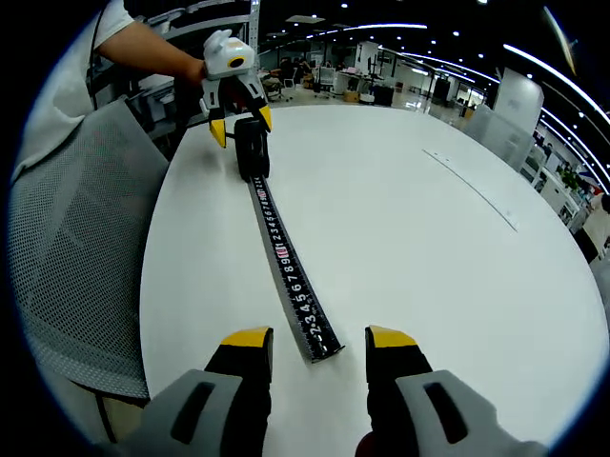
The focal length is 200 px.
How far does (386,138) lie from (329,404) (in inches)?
20.91

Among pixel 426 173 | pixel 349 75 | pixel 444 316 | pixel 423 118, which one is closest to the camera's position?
pixel 444 316

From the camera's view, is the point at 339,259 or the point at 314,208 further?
the point at 314,208

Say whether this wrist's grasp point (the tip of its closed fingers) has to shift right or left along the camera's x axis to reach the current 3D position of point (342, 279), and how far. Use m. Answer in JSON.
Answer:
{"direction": "right", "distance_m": 0.023}

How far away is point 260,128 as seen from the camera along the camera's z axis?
0.813ft

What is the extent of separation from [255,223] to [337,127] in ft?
1.256

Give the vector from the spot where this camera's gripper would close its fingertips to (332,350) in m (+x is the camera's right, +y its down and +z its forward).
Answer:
(0.009, 0.020, -0.001)

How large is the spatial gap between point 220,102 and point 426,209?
366 millimetres

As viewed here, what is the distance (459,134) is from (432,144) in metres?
0.432

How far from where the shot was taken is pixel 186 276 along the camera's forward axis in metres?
0.176

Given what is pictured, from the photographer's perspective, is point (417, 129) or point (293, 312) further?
point (417, 129)

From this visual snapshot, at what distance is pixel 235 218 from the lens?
23.4 cm

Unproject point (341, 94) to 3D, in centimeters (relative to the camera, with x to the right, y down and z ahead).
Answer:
(68.2, -339.6, 406.9)

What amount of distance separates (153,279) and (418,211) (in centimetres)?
34.9

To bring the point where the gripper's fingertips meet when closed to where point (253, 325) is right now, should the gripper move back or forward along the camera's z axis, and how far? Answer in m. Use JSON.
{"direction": "forward", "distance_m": 0.027}

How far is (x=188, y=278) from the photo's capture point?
17.5 cm

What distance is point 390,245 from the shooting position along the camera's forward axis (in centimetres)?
21.8

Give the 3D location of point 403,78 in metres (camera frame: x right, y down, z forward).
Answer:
(2.472, -4.274, 3.935)

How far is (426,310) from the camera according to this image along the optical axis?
165 mm

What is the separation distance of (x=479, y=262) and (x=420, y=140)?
16.87 inches

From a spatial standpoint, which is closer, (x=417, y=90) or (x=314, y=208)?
(x=314, y=208)

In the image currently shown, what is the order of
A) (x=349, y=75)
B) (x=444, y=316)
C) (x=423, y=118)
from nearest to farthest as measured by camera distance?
(x=444, y=316) → (x=423, y=118) → (x=349, y=75)

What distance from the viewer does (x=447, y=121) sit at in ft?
11.925

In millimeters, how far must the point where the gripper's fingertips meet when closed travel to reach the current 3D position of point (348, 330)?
43

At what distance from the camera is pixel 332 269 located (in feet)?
0.635

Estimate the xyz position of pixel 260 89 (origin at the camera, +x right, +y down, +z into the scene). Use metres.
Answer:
(-0.091, -0.248, 0.276)

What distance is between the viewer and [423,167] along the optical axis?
0.363 metres
